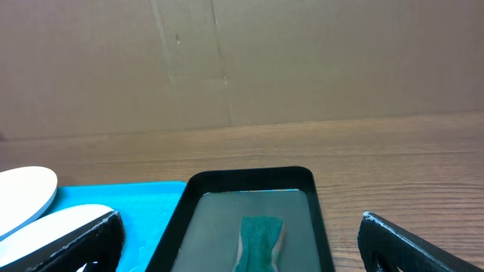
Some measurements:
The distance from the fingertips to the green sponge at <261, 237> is 8.0 inches.
